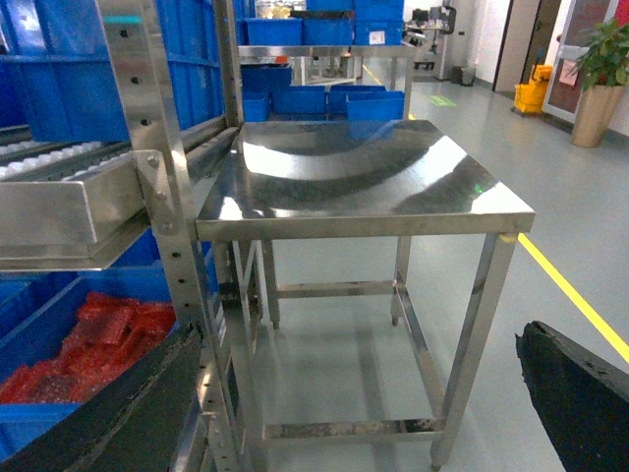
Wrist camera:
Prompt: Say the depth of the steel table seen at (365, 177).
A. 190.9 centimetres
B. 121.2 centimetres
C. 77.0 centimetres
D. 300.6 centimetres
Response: C

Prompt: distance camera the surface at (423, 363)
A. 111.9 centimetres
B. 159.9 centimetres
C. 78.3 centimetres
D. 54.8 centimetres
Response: A

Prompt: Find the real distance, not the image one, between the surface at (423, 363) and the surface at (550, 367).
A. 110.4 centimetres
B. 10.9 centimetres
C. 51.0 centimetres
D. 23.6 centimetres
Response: A

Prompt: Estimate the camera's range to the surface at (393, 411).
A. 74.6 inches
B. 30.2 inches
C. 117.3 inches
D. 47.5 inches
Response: D

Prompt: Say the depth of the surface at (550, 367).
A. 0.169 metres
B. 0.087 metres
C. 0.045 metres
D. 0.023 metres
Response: B

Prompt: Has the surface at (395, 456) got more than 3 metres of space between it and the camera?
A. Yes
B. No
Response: B

